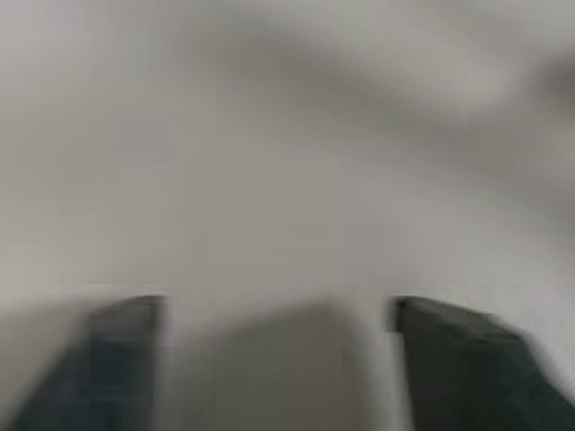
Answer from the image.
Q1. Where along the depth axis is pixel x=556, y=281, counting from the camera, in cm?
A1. 12.3

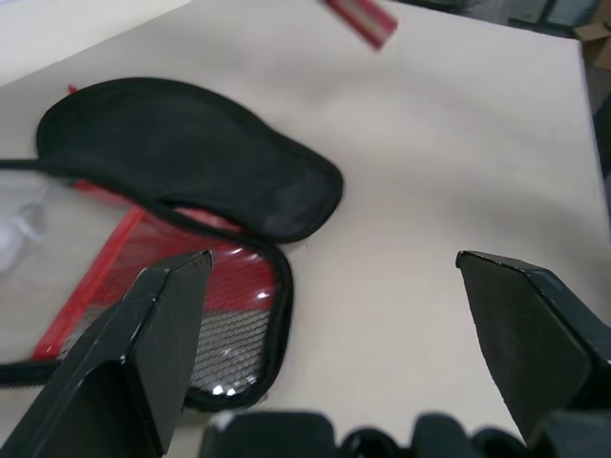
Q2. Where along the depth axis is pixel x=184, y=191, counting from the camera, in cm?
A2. 27.7

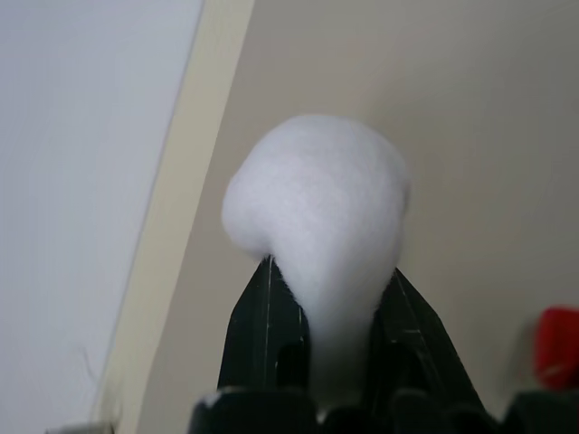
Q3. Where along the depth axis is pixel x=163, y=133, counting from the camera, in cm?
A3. 51.1

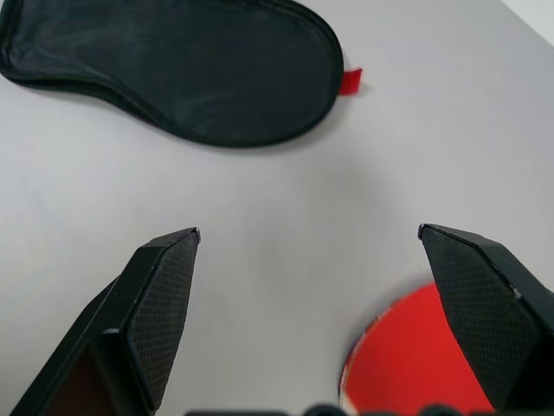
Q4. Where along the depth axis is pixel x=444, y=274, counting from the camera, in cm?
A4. 9.1

